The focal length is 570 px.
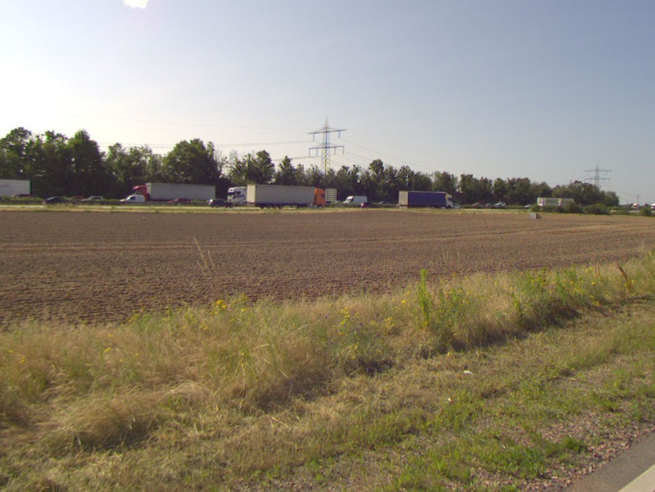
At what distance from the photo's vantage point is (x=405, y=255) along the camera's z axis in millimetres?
24020

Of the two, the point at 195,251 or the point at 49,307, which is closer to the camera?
the point at 49,307

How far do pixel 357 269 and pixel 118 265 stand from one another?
7.07 meters

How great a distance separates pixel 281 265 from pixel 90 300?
27.8 ft

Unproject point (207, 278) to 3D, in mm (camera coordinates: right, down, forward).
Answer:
(-2926, 766, 13958)

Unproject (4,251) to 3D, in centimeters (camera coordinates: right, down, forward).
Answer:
(-1186, 19, 2075)

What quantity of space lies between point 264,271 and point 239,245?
39.6 feet

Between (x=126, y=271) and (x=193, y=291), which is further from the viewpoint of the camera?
(x=126, y=271)

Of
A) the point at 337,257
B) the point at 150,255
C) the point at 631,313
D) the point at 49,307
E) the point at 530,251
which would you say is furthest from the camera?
the point at 530,251

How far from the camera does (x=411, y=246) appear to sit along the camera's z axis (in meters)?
30.4

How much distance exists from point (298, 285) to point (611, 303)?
6662 mm

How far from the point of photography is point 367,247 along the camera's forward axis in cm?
2923

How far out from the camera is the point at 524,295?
8.02 metres

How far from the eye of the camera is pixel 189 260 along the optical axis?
61.2ft

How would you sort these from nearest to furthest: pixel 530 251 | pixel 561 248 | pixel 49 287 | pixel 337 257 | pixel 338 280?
pixel 49 287 → pixel 338 280 → pixel 337 257 → pixel 530 251 → pixel 561 248

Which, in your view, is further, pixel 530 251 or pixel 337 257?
pixel 530 251

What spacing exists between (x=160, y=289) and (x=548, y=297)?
7.56 m

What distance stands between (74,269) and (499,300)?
37.2ft

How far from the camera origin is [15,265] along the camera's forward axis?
15702 mm

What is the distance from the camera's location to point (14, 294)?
1059 centimetres

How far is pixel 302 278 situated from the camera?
14756mm

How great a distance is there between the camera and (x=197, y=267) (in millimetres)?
16763

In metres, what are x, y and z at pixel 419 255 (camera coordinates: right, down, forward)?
(3.84, 0.38, 24.14)
